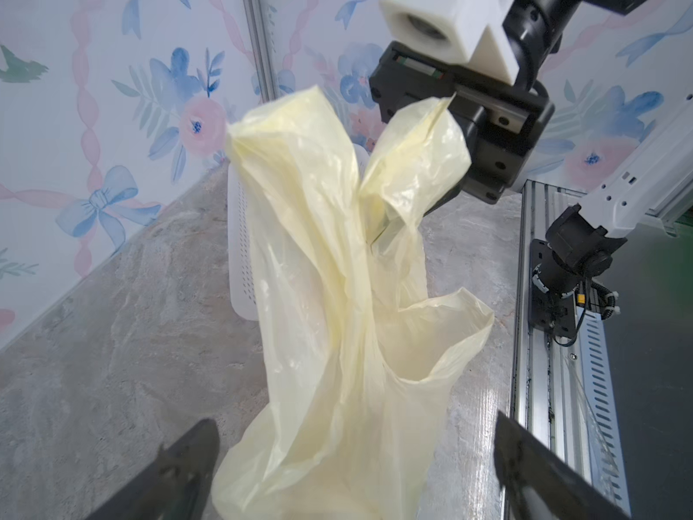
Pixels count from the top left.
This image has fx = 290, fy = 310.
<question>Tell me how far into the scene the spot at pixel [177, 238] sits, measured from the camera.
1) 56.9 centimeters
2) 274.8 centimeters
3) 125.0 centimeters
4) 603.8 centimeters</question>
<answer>1)</answer>
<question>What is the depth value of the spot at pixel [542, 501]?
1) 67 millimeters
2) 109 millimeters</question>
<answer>1)</answer>
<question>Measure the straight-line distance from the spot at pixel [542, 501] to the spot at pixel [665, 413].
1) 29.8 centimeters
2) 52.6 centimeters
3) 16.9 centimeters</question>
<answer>2)</answer>
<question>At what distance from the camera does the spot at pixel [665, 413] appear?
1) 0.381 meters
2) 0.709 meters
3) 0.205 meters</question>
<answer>1)</answer>
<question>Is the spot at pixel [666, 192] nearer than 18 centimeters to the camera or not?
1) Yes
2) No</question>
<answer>2)</answer>
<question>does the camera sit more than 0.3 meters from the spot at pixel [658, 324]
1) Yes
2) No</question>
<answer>1)</answer>
